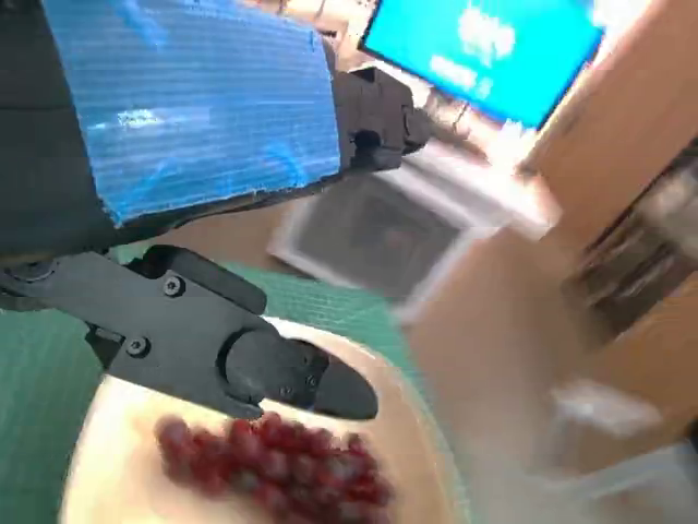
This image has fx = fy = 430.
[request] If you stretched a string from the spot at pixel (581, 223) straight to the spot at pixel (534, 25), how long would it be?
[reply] Approx. 7.2 feet.
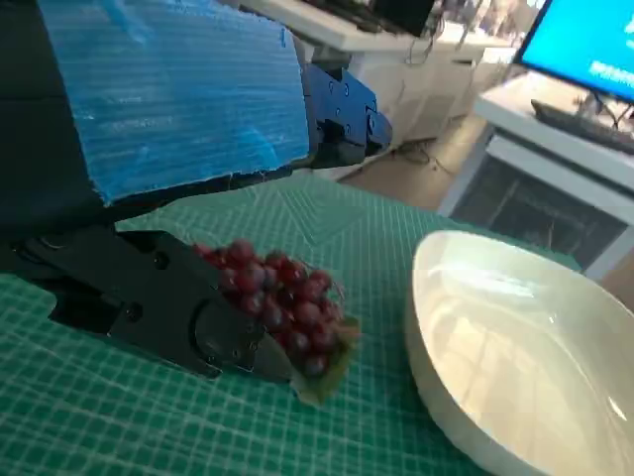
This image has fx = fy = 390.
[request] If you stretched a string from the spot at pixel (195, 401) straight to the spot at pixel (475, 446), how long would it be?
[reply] Approx. 0.6 feet.
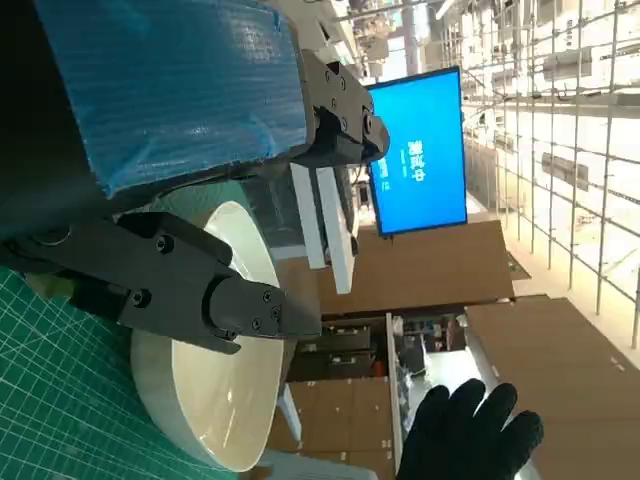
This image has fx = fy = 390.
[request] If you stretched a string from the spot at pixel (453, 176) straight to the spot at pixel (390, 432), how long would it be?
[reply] Approx. 5.5 feet.
